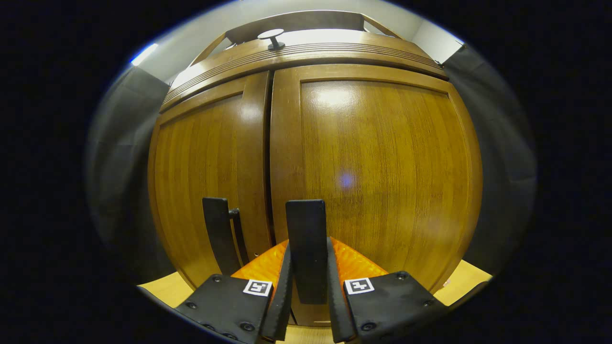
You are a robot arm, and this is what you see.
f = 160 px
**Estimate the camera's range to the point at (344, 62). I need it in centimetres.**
Approximately 15.5 cm.

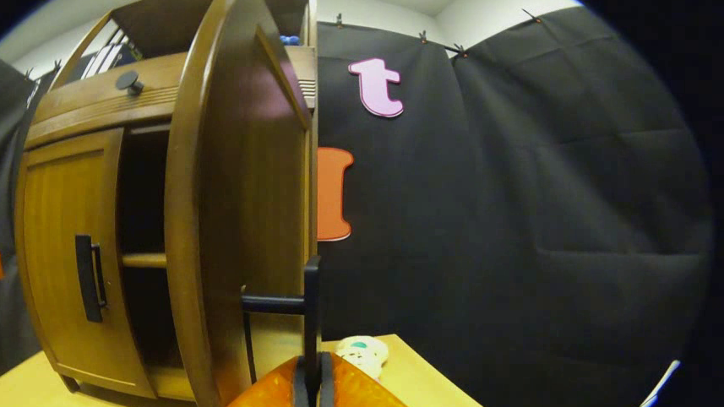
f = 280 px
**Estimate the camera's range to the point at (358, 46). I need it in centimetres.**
Approximately 97.1 cm.

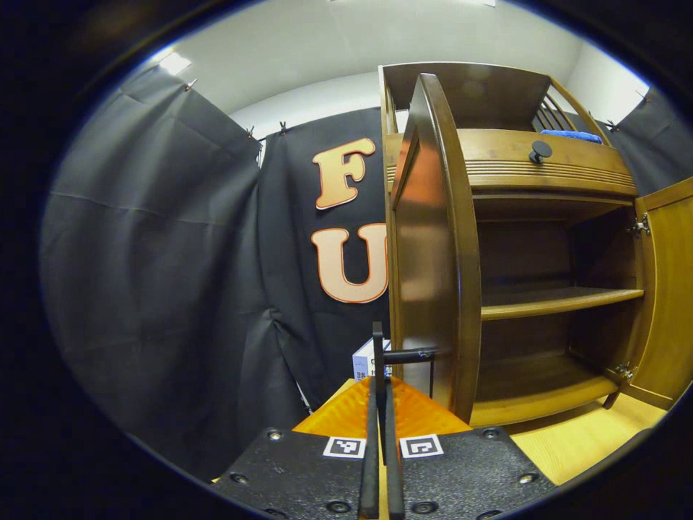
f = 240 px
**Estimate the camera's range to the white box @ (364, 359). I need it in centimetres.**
Approximately 47.2 cm.

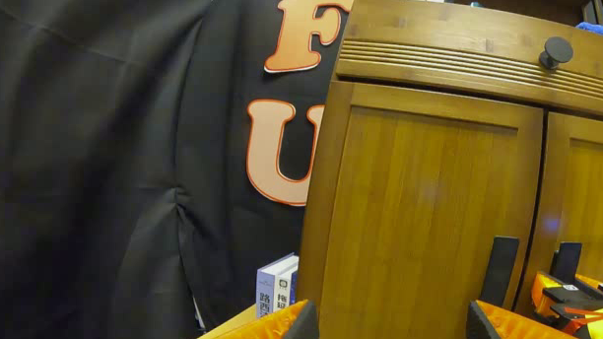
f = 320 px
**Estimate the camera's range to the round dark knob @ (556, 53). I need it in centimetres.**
Approximately 25.7 cm.

